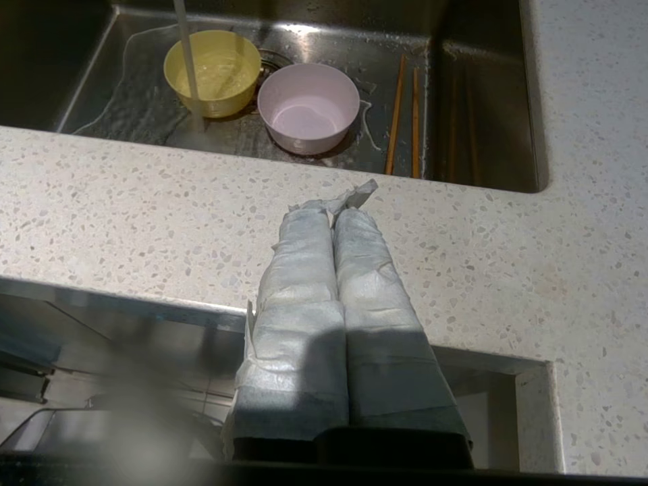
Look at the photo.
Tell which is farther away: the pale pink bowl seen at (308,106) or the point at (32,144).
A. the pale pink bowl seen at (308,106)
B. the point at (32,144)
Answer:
A.
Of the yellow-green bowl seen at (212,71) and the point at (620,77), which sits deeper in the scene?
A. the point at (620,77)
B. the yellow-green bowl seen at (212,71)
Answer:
B.
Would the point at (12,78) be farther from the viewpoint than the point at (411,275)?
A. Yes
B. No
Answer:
A.
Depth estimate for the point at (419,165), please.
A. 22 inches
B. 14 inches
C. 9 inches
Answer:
A.
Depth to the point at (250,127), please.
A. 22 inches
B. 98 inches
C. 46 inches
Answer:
A.
